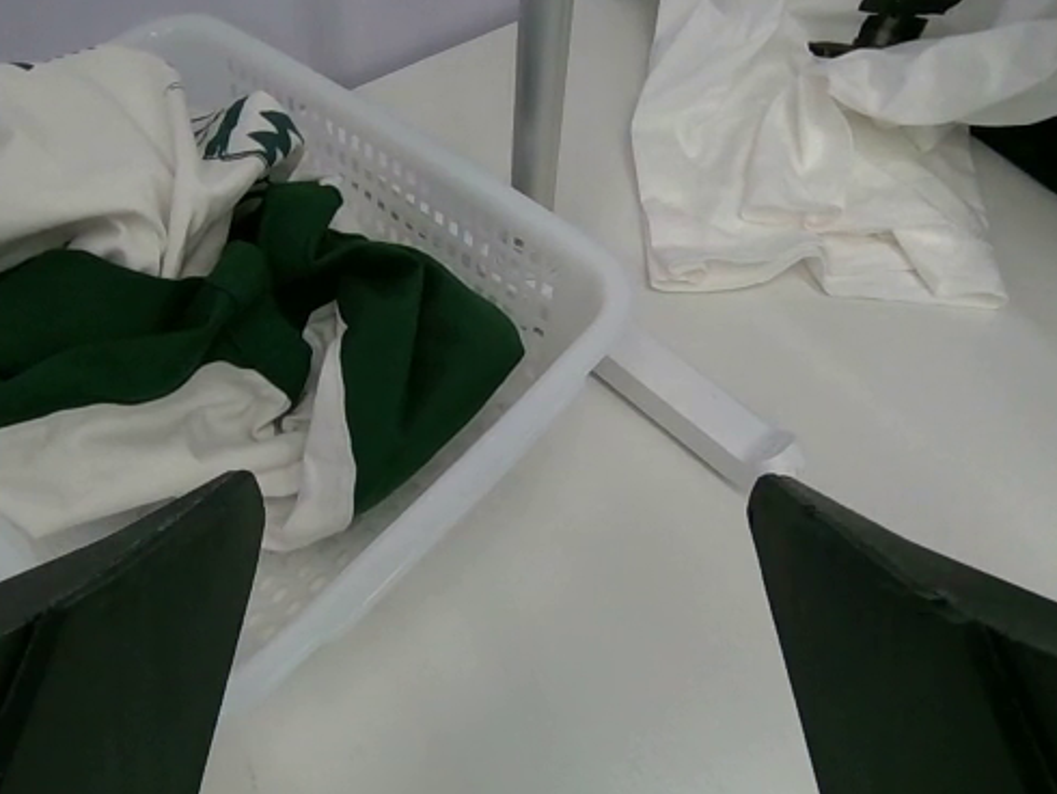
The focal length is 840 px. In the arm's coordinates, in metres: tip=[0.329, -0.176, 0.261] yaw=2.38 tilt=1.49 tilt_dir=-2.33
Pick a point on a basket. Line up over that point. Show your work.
Basket: at (417, 195)
Going straight down, the gripper lands at: (529, 784)
Error right in the picture ≈ -0.058 m
Error up in the picture ≈ 0.261 m
Picture right, in the arm's axes = (cos(yaw), sin(yaw)) = (cos(2.38), sin(2.38)) = (-0.724, 0.690)
Picture up, in the arm's axes = (-sin(yaw), cos(yaw)) = (-0.690, -0.724)
Move = error right · picture right + error up · picture up = -0.058 · (-0.724, 0.690) + 0.261 · (-0.690, -0.724) = (-0.138, -0.229) m
Goal = tip + move = (0.329, -0.176) + (-0.138, -0.229) = (0.191, -0.405) m
Length of the move = √((-0.138)² + (-0.229)²) = 0.267 m
Lined up already (within 0.02 m)? 0.267 ≥ 0.02, so no
